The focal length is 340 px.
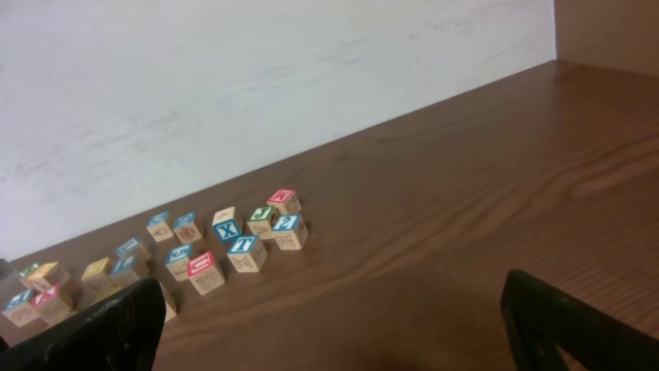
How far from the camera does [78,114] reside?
1.724 ft

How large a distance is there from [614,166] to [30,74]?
2.501ft

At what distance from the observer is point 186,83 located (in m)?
0.535

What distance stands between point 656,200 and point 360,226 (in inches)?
10.59

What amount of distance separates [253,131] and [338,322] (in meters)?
0.393

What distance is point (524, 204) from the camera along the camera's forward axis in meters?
0.335

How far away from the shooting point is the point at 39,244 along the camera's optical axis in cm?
61.2

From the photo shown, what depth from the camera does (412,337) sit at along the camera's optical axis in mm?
256

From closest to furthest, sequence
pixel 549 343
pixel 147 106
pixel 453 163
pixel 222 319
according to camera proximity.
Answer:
pixel 549 343, pixel 222 319, pixel 453 163, pixel 147 106

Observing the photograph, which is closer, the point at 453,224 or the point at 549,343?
the point at 549,343

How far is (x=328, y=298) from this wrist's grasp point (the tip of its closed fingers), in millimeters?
232

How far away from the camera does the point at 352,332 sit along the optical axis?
0.907 ft

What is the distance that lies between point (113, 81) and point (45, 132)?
141mm

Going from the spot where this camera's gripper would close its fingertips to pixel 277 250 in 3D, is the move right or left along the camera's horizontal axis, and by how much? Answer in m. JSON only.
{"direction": "left", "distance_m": 0.058}

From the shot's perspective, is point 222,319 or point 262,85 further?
point 262,85

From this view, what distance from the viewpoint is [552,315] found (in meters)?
0.075

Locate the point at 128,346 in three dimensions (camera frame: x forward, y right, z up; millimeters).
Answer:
(77, -46, -38)

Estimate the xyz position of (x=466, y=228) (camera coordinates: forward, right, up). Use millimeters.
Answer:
(333, 141, -44)

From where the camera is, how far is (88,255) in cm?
54.1

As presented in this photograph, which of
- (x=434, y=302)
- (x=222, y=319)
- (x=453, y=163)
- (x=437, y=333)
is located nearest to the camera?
(x=437, y=333)

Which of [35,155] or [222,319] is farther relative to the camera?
[35,155]

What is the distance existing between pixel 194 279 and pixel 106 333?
1.036ft

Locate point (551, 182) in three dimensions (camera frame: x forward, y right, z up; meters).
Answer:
(0.348, 0.236, 0.001)

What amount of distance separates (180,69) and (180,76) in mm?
11

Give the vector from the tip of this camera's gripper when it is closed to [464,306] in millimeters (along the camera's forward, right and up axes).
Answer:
(168, 110, -62)

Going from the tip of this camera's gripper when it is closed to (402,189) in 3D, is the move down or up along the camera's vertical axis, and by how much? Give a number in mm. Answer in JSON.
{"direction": "up", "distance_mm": 28}

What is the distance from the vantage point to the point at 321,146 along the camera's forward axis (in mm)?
614
